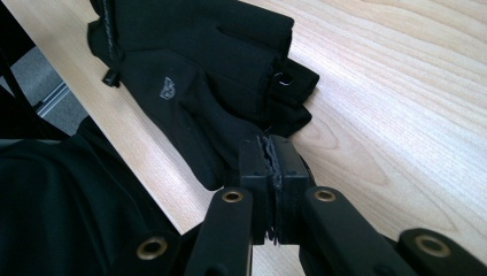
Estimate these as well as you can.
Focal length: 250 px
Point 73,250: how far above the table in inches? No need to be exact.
about 0 inches
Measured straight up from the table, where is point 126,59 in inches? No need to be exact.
about 1 inch
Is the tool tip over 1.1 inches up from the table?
yep
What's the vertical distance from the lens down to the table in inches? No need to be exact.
about 7 inches
